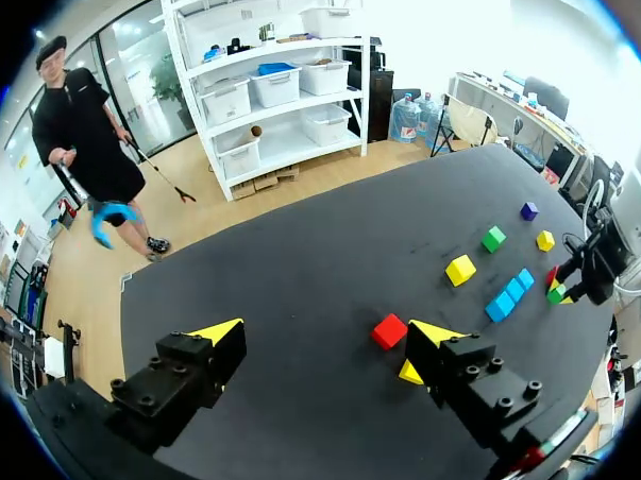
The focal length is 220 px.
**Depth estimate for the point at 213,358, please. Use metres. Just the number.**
0.072

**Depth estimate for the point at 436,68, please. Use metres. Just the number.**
1.695

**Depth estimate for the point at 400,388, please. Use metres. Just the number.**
0.211

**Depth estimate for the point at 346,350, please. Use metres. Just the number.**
0.247

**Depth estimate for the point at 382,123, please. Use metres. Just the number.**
1.749

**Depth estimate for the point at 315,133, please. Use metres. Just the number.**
1.534

